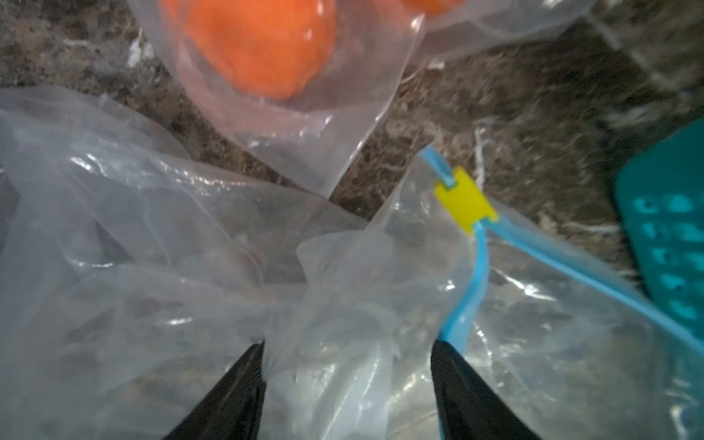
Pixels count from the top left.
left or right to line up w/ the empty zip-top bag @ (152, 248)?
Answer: Left
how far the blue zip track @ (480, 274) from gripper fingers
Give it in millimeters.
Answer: 78 millimeters
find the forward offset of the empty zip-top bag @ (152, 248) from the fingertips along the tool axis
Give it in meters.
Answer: 0.054 meters
